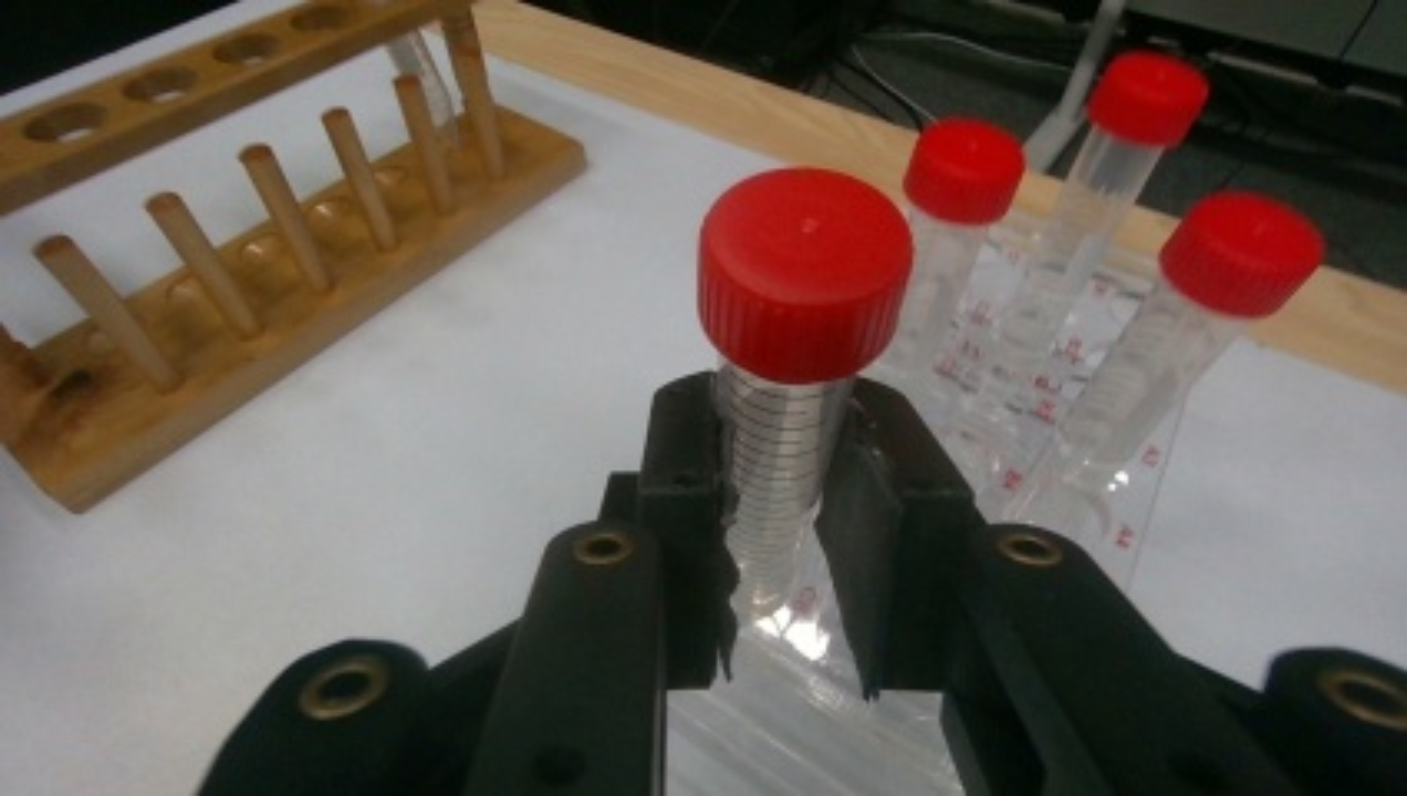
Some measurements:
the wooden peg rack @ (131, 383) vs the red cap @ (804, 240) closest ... the red cap
